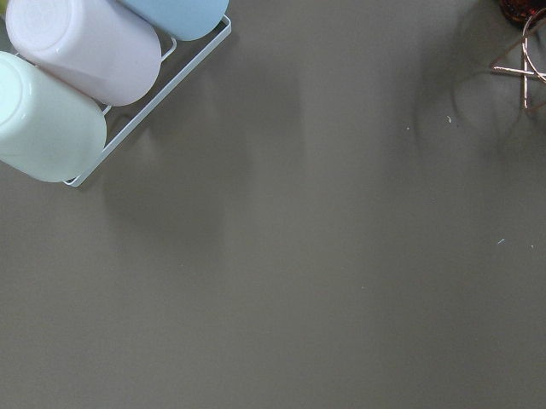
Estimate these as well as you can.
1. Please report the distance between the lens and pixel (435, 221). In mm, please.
405 millimetres
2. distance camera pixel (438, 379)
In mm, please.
387 millimetres
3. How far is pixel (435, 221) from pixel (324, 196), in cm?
11.6 centimetres
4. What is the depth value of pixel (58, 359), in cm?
36.8 centimetres
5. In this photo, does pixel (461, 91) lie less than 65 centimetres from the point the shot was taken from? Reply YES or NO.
YES
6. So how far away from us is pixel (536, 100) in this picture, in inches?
16.8 inches
